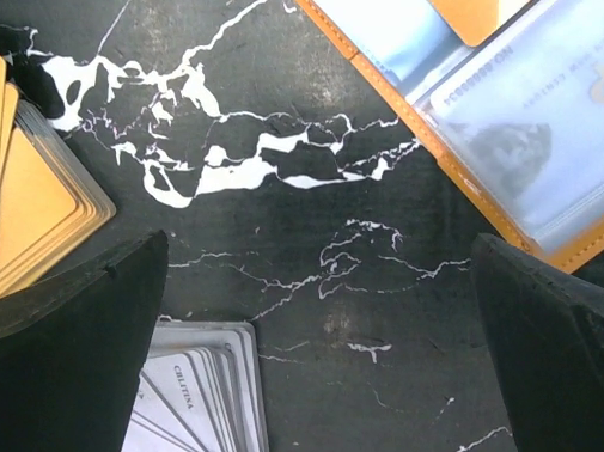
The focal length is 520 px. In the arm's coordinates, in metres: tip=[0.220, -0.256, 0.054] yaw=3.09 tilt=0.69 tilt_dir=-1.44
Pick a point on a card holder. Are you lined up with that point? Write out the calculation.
Card holder: pixel (581, 113)
Spot straight below the gripper: (333, 212)
Error right in the picture ≈ 0.075 m
Error up in the picture ≈ 0.037 m
Picture right, in the arm's axes = (cos(yaw), sin(yaw)) = (cos(3.09), sin(3.09)) = (-0.999, 0.052)
Picture up, in the arm's axes = (-sin(yaw), cos(yaw)) = (-0.052, -0.999)
Move = error right · picture right + error up · picture up = 0.075 · (-0.999, 0.052) + 0.037 · (-0.052, -0.999) = (-0.077, -0.033) m
Goal = tip + move = (0.220, -0.256) + (-0.077, -0.033) = (0.143, -0.289) m
Distance to move = √((-0.077)² + (-0.033)²) = 0.084 m
Lined up (within 0.02 m)? 0.084 ≥ 0.02, so no
